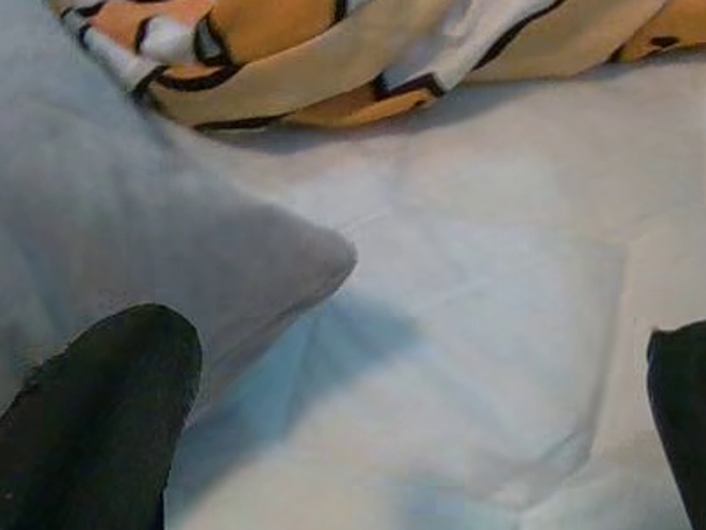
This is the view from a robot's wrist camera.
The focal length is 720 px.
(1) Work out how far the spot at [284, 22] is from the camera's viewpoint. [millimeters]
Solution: Around 273 millimeters.
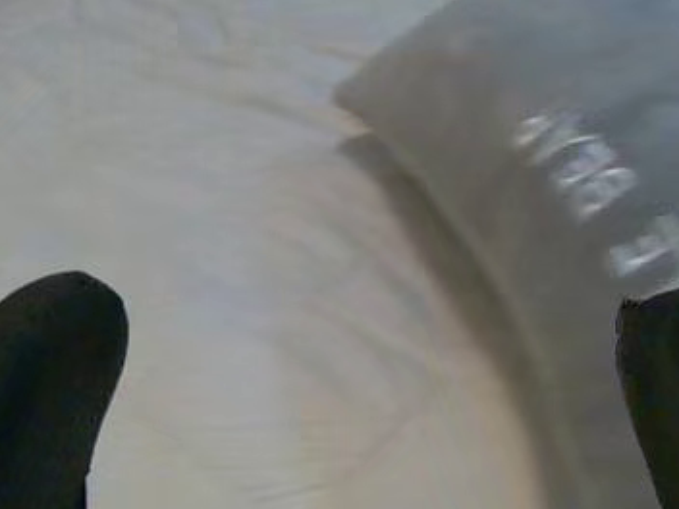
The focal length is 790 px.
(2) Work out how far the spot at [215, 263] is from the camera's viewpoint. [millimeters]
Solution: Around 454 millimeters.
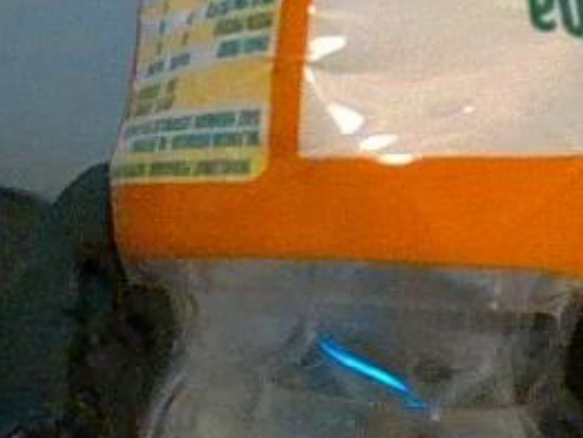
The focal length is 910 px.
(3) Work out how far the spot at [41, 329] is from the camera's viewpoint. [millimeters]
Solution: Around 68 millimeters.
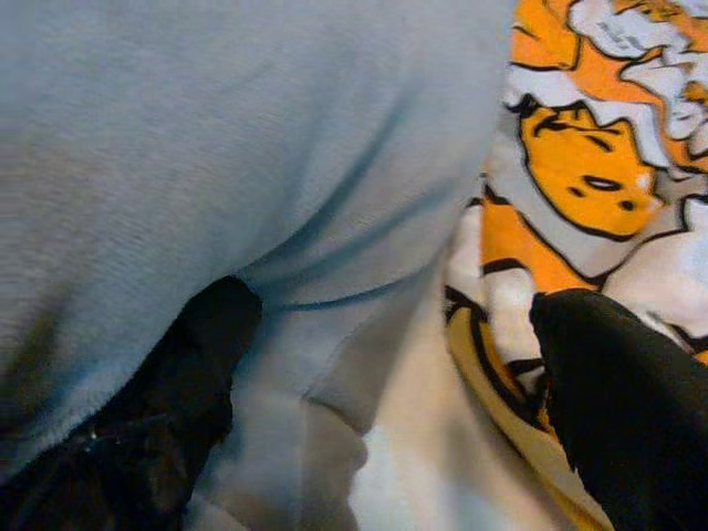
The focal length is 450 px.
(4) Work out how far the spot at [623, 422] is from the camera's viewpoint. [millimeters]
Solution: Around 70 millimeters.
